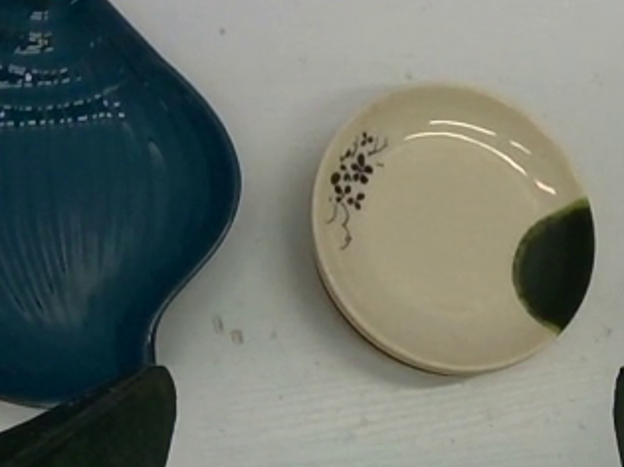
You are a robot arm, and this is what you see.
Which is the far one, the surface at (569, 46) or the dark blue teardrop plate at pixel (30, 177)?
the surface at (569, 46)
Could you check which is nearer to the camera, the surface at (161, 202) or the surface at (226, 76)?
the surface at (161, 202)
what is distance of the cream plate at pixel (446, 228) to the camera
roughly 399 mm
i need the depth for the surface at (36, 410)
roughly 368 mm
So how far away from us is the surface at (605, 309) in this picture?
roughly 426 mm
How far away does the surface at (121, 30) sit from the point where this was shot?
roughly 384 mm
